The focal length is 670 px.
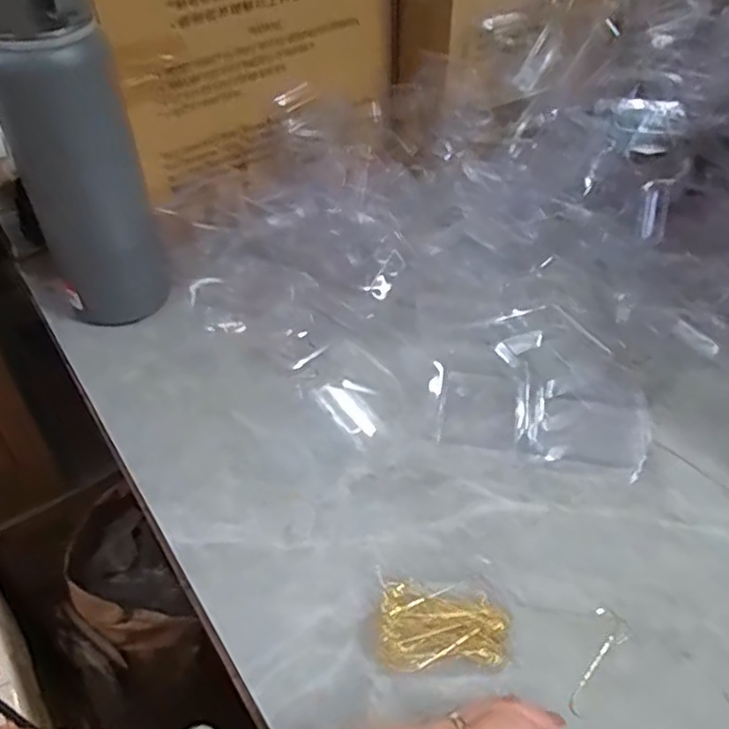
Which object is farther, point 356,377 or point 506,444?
point 356,377

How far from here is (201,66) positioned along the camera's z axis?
1.828ft

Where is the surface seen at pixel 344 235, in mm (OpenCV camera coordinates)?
(-18, -112, 579)

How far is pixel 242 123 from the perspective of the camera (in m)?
0.61

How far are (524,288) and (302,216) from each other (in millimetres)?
207

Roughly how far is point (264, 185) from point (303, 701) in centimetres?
44.7

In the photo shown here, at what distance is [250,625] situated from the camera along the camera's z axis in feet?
1.22

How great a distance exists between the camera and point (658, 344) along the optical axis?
1.746 feet

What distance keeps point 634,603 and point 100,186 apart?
46.5 centimetres

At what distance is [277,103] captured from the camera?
614 mm

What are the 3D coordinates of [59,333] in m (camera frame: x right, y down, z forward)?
(-0.249, -0.025, 0.549)

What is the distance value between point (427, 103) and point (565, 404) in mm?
317

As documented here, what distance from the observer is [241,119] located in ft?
1.98

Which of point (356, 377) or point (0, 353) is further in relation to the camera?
point (0, 353)

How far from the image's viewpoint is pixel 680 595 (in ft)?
1.25

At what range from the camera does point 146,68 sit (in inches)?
20.71

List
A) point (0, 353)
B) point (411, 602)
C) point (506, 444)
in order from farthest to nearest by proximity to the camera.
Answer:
point (0, 353), point (506, 444), point (411, 602)

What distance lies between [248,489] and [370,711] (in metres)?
0.16

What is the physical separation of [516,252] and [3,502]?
25.39 inches

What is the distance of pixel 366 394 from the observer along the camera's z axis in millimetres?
496

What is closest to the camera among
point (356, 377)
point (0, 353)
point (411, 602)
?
point (411, 602)

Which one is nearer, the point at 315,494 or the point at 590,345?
the point at 315,494

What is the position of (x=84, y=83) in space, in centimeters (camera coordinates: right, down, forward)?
(-18.3, -18.4, 43.9)
